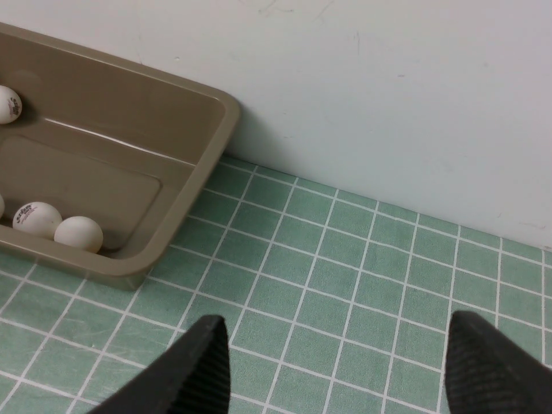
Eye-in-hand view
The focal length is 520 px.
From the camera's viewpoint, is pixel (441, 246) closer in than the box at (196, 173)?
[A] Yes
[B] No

B

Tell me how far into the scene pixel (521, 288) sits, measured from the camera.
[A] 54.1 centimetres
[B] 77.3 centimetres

A

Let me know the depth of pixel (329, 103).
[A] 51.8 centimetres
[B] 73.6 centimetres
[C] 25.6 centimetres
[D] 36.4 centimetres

A

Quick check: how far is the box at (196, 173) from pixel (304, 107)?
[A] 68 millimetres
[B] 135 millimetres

B

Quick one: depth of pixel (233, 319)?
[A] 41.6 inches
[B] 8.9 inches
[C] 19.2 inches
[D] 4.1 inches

C

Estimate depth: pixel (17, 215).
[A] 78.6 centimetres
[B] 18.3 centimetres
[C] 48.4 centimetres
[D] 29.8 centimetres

C

